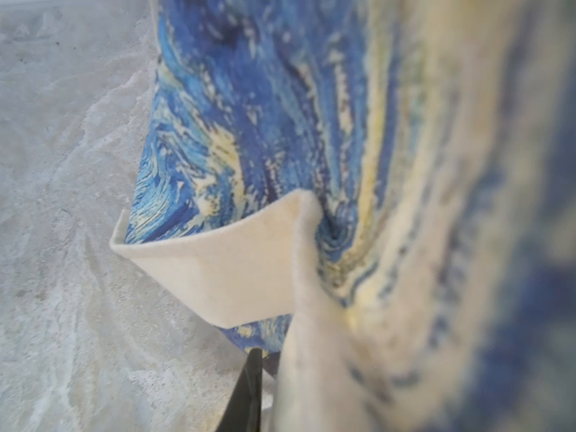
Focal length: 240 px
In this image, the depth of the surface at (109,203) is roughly 20.7 cm.
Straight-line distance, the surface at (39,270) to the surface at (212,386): 16.7 cm.
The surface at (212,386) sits 20.2 cm from the camera.
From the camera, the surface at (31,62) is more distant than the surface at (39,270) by 3.2 cm.
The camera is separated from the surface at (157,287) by 20.5 cm.
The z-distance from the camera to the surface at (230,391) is 20.6 cm.
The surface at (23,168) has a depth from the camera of 19.2 cm.
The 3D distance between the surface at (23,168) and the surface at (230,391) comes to 25.2 cm.
